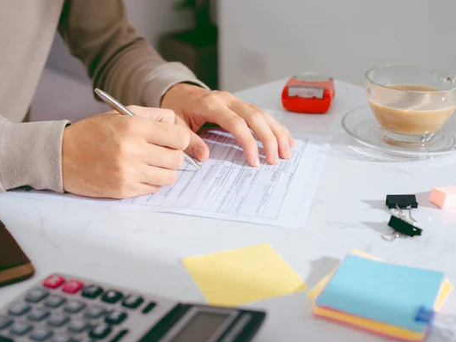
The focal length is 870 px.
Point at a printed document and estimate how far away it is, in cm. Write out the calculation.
Position in the image: (239, 185)
Endpoints: (25, 192), (319, 177)
Size in the image = sqrt((319 - 25)**2 + (192 - 177)**2) = 294 px
Actual size ~ 24.2 cm
Depth = focal length * actual size / size in the image = 870 * 24.2 / 294 = 71.6 cm
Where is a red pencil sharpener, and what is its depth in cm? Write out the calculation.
Position in the image: (308, 94)
Endpoints: (281, 97), (333, 90)
Size in the image = sqrt((333 - 281)**2 + (97 - 90)**2) = 52 px
Actual size ~ 5.4 cm
Depth = focal length * actual size / size in the image = 870 * 5.4 / 52 = 90.3 cm
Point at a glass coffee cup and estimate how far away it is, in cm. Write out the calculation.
Position in the image: (410, 100)
Endpoints: (366, 91), (455, 109)
Size in the image = sqrt((455 - 366)**2 + (109 - 91)**2) = 91 px
Actual size ~ 8.2 cm
Depth = focal length * actual size / size in the image = 870 * 8.2 / 91 = 78.4 cm
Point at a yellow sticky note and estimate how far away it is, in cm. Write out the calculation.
Position in the image: (243, 275)
Endpoints: (188, 271), (301, 278)
Size in the image = sqrt((301 - 188)**2 + (278 - 271)**2) = 113 px
Actual size ~ 7.9 cm
Depth = focal length * actual size / size in the image = 870 * 7.9 / 113 = 60.8 cm
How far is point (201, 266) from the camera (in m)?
0.614
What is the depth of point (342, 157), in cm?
77.4
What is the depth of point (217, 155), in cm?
78.2
